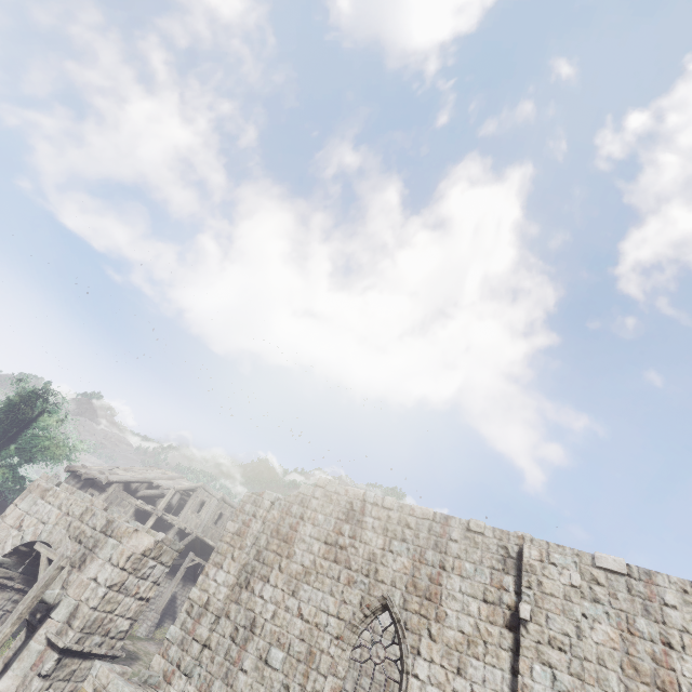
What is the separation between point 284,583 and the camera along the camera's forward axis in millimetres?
11094

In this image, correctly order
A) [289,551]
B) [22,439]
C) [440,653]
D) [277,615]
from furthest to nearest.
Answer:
[22,439], [289,551], [277,615], [440,653]

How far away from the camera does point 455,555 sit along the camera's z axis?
10227 millimetres

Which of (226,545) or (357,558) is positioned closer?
(357,558)

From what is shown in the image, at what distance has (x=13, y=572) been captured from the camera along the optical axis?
1424cm

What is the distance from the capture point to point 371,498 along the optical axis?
12195 mm

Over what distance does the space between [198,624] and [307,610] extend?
3.48 meters

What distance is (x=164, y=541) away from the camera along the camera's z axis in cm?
1413

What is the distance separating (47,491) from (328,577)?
13.9 meters

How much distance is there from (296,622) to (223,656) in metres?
2.34

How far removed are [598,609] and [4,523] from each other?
21.6 meters

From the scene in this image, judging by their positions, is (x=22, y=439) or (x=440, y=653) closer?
(x=440, y=653)

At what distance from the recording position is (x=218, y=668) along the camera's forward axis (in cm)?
998

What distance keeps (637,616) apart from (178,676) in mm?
12208

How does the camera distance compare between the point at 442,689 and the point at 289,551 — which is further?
the point at 289,551

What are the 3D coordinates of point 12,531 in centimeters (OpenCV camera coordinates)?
(-1402, 780, 1455)

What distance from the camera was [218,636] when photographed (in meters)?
10.6

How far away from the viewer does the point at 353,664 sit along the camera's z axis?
656 inches

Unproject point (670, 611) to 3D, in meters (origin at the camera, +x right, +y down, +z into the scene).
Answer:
(7.67, 6.26, 8.16)

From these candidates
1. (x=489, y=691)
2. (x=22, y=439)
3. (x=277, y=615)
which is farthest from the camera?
(x=22, y=439)

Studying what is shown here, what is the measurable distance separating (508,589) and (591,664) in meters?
2.01

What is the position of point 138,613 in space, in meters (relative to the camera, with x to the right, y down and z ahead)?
(-8.08, 10.45, 13.51)

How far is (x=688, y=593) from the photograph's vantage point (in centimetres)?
830
